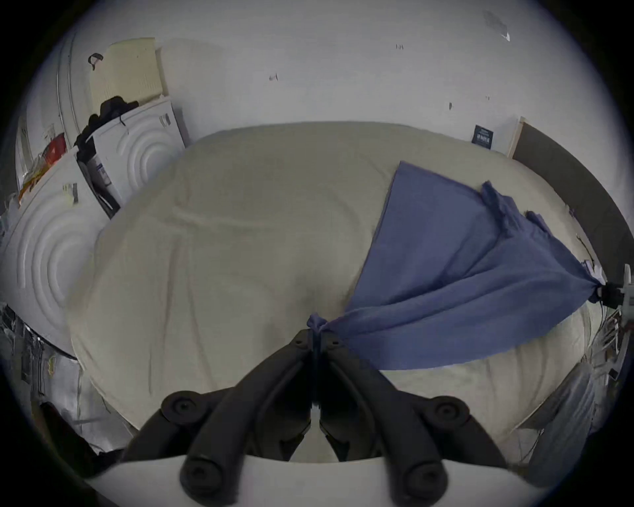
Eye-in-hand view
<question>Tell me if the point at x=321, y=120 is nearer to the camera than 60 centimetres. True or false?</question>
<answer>false</answer>
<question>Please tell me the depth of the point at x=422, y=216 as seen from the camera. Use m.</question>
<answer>Close to 0.259 metres.</answer>
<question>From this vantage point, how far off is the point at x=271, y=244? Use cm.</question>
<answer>About 24.9 centimetres.</answer>
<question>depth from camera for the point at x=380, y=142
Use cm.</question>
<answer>About 51.9 centimetres.</answer>
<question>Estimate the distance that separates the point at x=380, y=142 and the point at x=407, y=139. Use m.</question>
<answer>About 0.159 metres apart.</answer>
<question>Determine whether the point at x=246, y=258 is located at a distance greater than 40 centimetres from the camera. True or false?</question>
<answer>false</answer>
